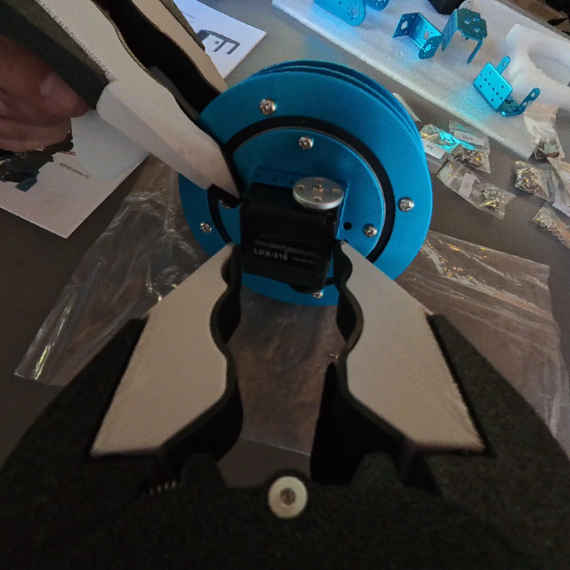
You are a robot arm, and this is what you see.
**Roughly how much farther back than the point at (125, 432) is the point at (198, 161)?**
7.7 cm.

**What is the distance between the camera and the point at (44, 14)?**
11.2 cm.

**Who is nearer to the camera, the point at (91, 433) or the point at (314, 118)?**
The point at (91, 433).

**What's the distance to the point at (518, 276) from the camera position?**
25.3 cm.

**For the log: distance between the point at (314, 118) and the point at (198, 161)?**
5.1 cm.

